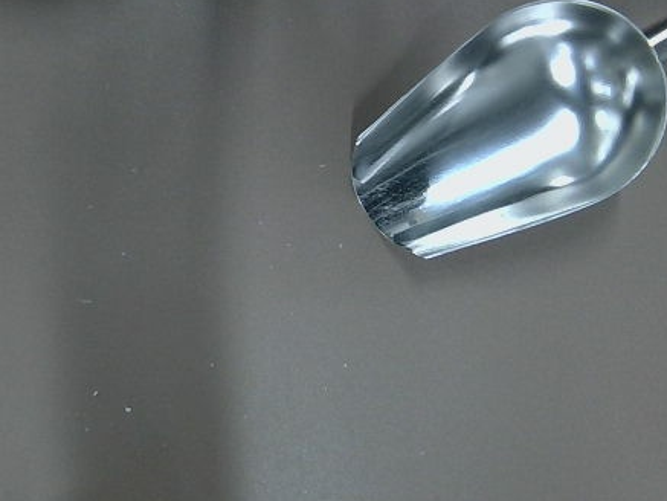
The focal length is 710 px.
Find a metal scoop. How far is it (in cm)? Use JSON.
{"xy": [541, 116], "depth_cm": 33.7}
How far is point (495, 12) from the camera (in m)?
0.362
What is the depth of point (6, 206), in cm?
37.5
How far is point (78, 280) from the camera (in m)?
0.374
